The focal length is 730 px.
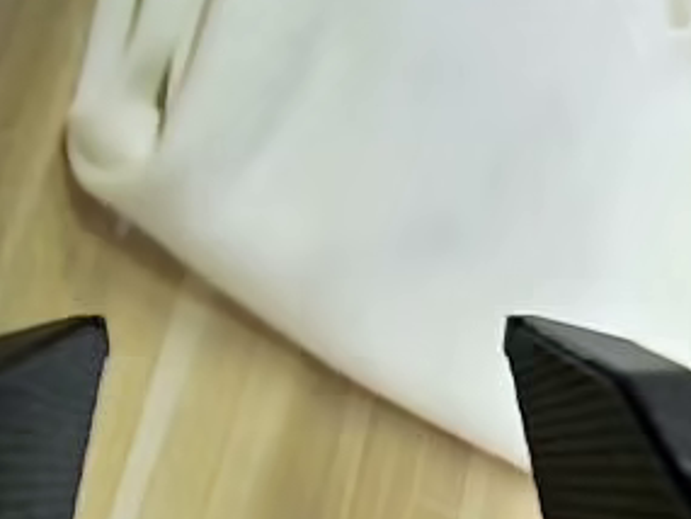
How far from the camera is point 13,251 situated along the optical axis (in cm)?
10.0

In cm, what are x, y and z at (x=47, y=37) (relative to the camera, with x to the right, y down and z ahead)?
(-4.3, -3.3, 10.3)

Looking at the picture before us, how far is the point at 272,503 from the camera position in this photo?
14.5 cm

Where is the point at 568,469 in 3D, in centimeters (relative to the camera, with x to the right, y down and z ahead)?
(2.4, 2.3, 8.5)

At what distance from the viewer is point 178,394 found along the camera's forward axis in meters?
0.125

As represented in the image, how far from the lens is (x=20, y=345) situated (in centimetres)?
7.4

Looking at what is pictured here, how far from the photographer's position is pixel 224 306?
13.2 cm

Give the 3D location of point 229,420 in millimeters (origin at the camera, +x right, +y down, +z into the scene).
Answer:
(-22, 30, 135)

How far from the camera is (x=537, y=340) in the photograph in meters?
0.092

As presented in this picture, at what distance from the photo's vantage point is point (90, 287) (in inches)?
4.33

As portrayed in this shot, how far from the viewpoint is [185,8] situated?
115 mm

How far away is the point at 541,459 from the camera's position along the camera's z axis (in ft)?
0.304
